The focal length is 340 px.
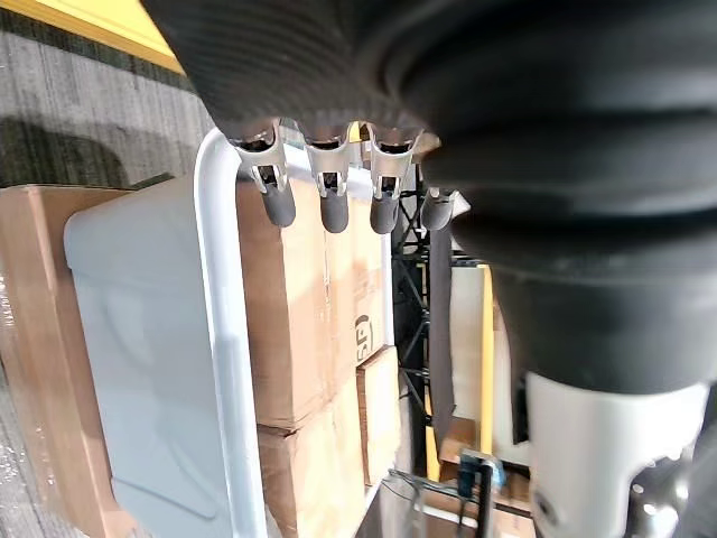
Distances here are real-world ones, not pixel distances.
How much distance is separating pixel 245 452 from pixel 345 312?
20.8cm

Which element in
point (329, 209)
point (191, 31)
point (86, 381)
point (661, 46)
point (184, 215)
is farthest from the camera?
point (86, 381)

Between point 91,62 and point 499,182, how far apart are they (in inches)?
32.79

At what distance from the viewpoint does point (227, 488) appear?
0.307 m

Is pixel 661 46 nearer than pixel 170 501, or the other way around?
pixel 661 46

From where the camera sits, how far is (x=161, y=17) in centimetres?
6.2

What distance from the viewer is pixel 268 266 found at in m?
0.318

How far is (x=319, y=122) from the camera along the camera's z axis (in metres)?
0.090

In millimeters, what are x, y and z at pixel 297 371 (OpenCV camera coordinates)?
(-73, 96, 349)

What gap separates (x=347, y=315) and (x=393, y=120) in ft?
1.311

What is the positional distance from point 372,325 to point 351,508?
0.267 metres

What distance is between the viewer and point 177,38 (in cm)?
6.6

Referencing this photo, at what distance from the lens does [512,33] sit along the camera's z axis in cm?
4.4

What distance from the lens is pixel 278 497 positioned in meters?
0.361

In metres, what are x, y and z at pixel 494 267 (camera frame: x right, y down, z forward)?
(0.023, -0.002, 0.063)

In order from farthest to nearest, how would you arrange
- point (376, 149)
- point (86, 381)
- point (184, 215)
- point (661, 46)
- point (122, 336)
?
point (86, 381) > point (122, 336) > point (184, 215) > point (376, 149) > point (661, 46)

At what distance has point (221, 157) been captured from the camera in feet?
0.895

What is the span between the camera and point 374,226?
186 mm

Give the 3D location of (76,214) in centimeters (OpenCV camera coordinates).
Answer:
(-33.9, -7.3, 39.4)

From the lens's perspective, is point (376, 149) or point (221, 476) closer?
point (376, 149)

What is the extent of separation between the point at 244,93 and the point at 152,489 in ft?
1.566

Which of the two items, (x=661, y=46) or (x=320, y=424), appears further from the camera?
(x=320, y=424)

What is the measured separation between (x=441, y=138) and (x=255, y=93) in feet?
0.151
